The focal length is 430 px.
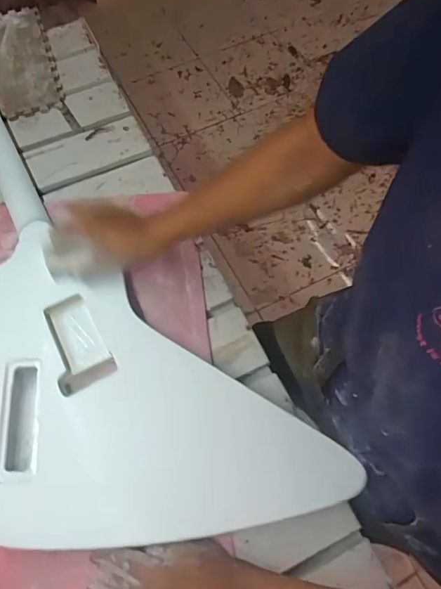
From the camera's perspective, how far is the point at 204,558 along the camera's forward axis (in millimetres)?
485

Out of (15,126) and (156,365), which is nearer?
(156,365)

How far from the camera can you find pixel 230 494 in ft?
1.684

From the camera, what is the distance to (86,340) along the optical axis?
0.557 m

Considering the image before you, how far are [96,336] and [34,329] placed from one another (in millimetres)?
81

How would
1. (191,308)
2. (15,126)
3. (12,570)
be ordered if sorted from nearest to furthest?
(12,570) → (191,308) → (15,126)

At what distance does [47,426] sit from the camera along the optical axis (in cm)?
50.7

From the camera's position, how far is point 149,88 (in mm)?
1756

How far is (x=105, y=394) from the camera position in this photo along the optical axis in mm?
532

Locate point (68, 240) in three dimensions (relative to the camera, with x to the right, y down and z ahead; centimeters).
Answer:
(-20.2, -7.3, 52.7)

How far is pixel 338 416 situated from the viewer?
541 mm

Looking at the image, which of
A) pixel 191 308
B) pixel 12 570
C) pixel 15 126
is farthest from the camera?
pixel 15 126

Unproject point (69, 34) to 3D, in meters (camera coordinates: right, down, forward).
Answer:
(-0.321, -0.548, 0.806)

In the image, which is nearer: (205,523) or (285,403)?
(205,523)

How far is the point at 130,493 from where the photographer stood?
1.639ft

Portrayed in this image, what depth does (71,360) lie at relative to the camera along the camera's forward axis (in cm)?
55.5

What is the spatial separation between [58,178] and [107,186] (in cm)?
9.0

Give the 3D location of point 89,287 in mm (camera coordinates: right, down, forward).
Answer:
(-183, -14, 561)

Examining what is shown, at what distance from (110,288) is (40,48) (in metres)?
0.567

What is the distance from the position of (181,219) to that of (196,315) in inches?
6.74

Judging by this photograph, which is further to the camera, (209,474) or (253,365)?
(253,365)

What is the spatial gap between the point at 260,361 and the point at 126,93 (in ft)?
5.052

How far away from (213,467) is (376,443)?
19.2 centimetres
